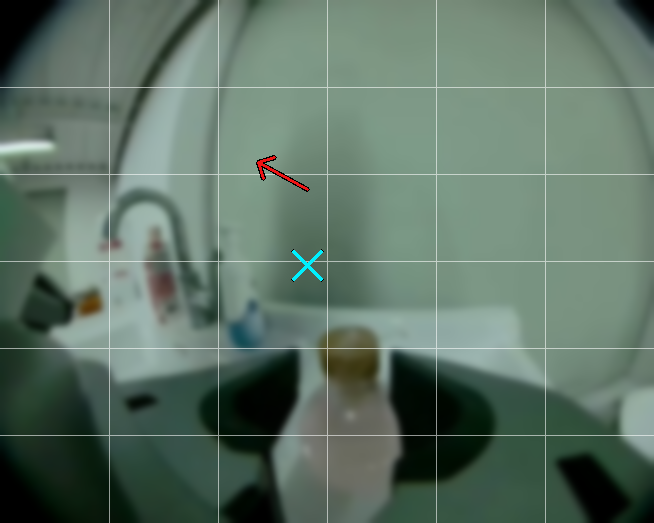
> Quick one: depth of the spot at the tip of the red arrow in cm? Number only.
42.4
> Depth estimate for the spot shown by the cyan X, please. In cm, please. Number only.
39.6
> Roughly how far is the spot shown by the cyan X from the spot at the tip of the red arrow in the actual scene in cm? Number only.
31.0
